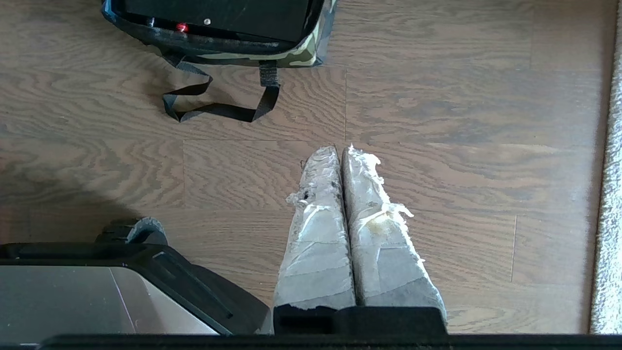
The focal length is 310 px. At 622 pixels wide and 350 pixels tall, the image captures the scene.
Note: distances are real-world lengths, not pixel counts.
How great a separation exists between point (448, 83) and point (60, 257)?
629mm

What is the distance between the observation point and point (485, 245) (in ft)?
1.914

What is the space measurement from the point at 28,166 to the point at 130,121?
0.749ft

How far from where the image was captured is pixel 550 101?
554 millimetres

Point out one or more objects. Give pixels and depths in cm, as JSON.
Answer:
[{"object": "bag", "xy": [296, 55], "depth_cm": 44.1}]

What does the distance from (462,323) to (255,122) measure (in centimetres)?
55.3

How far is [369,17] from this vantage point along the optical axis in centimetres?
55.5

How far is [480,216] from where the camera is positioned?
0.578m

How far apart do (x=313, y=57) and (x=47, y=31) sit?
20.22 inches

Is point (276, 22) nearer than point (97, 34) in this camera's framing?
Yes

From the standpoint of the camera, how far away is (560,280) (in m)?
0.589

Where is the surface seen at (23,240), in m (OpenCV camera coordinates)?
(-0.579, 0.126, 0.623)

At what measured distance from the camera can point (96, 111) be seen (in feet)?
1.942

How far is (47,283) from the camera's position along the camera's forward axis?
35.0 cm

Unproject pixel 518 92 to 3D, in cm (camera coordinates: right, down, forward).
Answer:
(36.8, -15.3, 55.4)

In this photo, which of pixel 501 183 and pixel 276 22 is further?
pixel 501 183

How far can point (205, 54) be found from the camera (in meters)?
0.442
